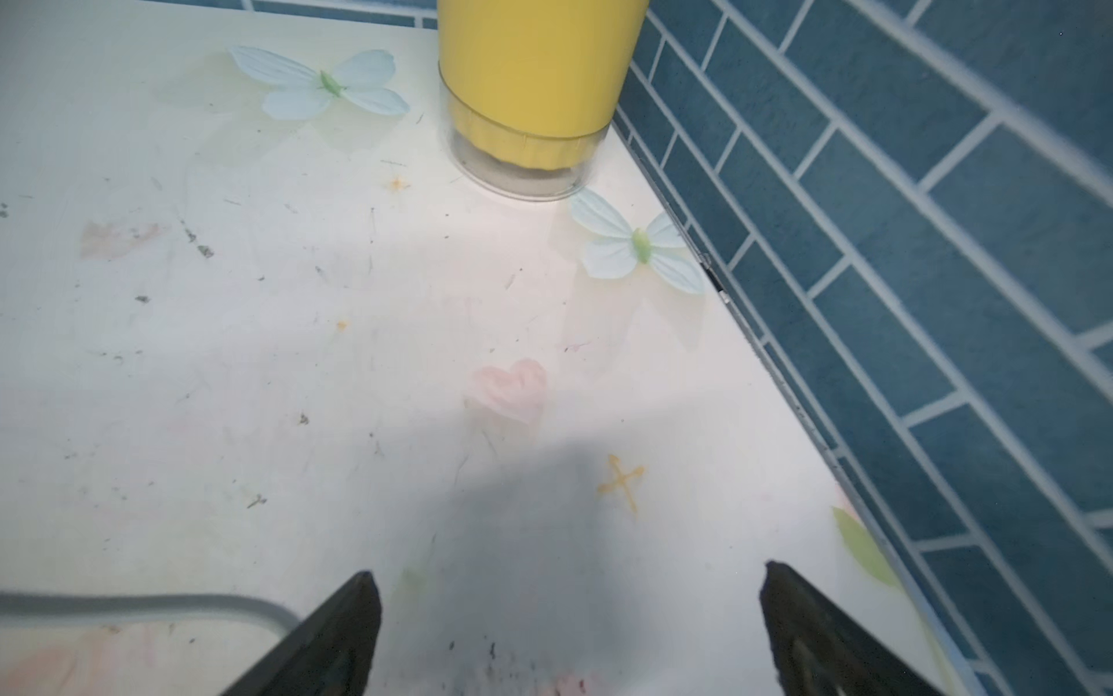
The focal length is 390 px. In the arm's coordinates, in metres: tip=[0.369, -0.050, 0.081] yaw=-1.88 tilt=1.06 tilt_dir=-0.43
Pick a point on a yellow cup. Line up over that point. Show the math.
Yellow cup: at (528, 78)
Where the gripper would land: (525, 604)
Gap right in the image ≈ -0.021 m
Gap up in the image ≈ 0.215 m
Image right, in the arm's axes = (cos(yaw), sin(yaw)) = (cos(-1.88), sin(-1.88)) = (-0.304, -0.953)
Image up, in the arm's axes = (-sin(yaw), cos(yaw)) = (0.953, -0.304)
Move = gap right * image right + gap up * image up = -0.021 * (-0.304, -0.953) + 0.215 * (0.953, -0.304) = (0.211, -0.045) m
New position = tip + move = (0.369, -0.050) + (0.211, -0.045) = (0.580, -0.095) m
Distance to move = sqrt(0.211^2 + (-0.045)^2) = 0.216 m
Lined up before the move (within 0.02 m)? 0.216 >= 0.02, so no
